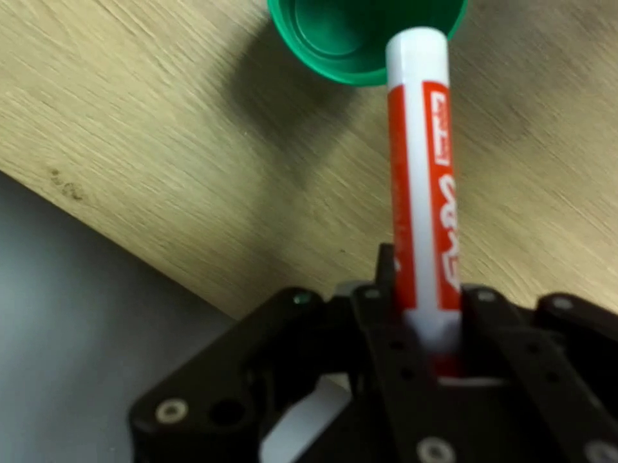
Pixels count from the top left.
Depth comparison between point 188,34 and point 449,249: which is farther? Point 188,34, it's more distant.
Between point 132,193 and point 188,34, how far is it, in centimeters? About 9.9 cm, straight-line.
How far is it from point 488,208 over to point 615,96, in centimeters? About 9.8 cm apart.
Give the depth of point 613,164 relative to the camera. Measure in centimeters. Point 613,164 sits about 30.1 cm away.
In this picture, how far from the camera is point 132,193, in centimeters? 28.7 cm, roughly.
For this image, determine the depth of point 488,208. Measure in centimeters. Roughly 30.5 cm.
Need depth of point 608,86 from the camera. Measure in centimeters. About 28.5 cm from the camera.
